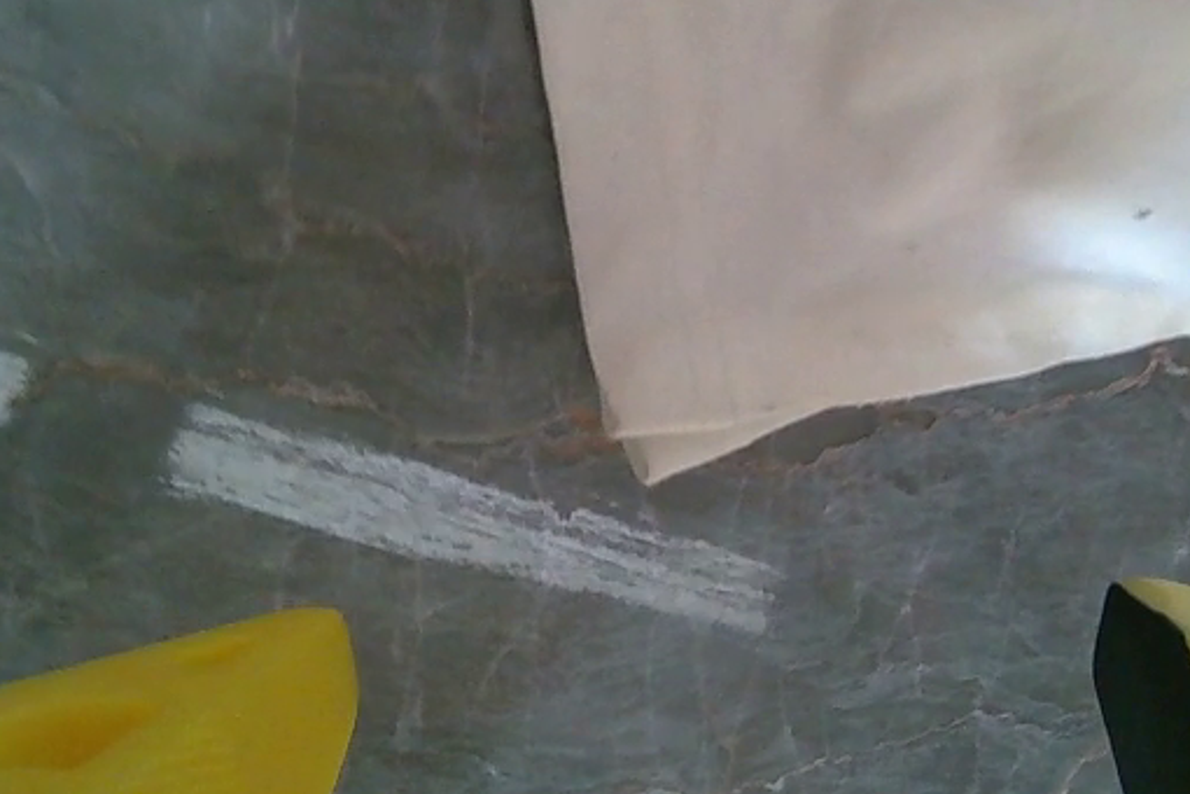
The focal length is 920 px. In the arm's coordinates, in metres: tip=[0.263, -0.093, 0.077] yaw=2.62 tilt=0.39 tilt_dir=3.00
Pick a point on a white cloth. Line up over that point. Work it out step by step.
White cloth: at (978, 52)
Where the gripper would land: (578, 383)
Gap right in the image: about 0.073 m
Gap up in the image: about 0.051 m
Image right, in the arm's axes = (cos(yaw), sin(yaw)) = (cos(2.62), sin(2.62)) = (-0.867, 0.498)
Image up, in the arm's axes = (-sin(yaw), cos(yaw)) = (-0.498, -0.867)
Move = gap right * image right + gap up * image up = 0.073 * (-0.867, 0.498) + 0.051 * (-0.498, -0.867) = (-0.089, -0.008) m
Target = tip + move = (0.263, -0.093) + (-0.089, -0.008) = (0.174, -0.101) m
Distance to move = sqrt((-0.089)^2 + (-0.008)^2) = 0.089 m
Lined up before the move (within 0.02 m)? 0.089 >= 0.02, so no
